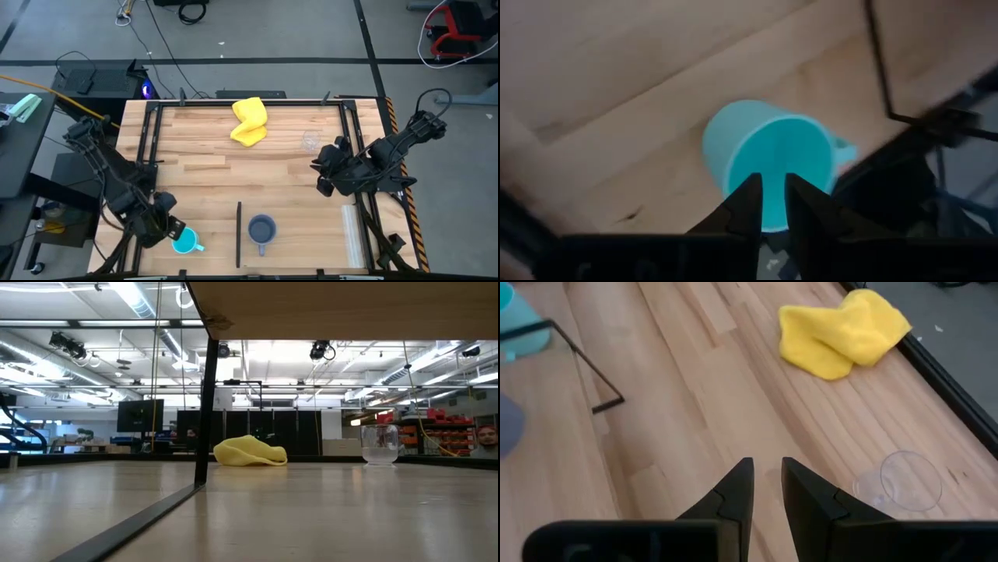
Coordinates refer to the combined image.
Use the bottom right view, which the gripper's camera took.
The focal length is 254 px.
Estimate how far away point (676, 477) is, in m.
0.37
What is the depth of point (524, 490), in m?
0.22
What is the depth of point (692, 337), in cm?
47.2
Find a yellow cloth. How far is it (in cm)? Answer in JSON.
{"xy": [842, 333], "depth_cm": 42.4}
